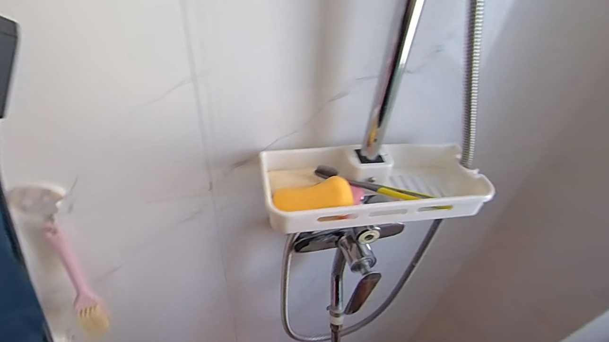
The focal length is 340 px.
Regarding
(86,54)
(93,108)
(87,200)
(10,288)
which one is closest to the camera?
(10,288)

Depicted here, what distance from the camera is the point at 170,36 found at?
32.5 cm

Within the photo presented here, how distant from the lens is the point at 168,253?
105.1 centimetres

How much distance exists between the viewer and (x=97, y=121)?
37.3 centimetres

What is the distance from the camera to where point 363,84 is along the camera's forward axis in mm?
416

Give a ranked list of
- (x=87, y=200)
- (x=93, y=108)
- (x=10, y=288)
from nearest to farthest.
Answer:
(x=10, y=288)
(x=93, y=108)
(x=87, y=200)

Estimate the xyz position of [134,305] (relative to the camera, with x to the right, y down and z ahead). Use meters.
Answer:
(-0.511, 0.405, 1.017)

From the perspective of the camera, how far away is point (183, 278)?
107.2cm

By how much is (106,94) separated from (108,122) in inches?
1.40

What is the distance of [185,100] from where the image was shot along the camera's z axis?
1.229 feet

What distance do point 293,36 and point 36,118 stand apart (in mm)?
278

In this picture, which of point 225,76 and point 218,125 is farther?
point 218,125

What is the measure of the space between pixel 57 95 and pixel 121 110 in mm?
58

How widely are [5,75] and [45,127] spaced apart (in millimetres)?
148

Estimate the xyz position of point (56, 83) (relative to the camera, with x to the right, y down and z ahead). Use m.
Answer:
(-0.243, -0.086, 0.331)

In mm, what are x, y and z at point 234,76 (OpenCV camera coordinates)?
(-77, -105, 375)

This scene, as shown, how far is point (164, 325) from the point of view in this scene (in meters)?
1.05

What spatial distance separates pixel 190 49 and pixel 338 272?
0.44 metres

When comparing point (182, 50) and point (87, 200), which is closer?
point (182, 50)

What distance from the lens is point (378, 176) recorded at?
0.43m

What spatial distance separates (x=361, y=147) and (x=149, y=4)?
0.905 feet

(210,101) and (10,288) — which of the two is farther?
(210,101)

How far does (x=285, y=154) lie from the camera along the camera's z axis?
42.8 centimetres
